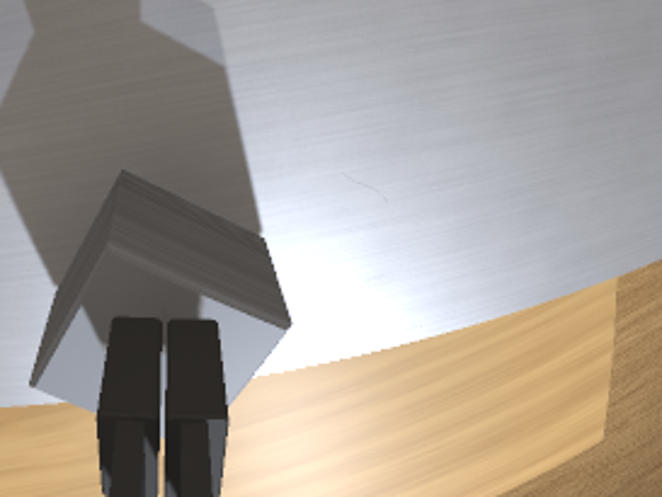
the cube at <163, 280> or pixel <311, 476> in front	The cube at <163, 280>.
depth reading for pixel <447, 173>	7 in.
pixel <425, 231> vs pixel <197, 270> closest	Pixel <197, 270>.
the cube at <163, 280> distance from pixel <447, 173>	4 in.
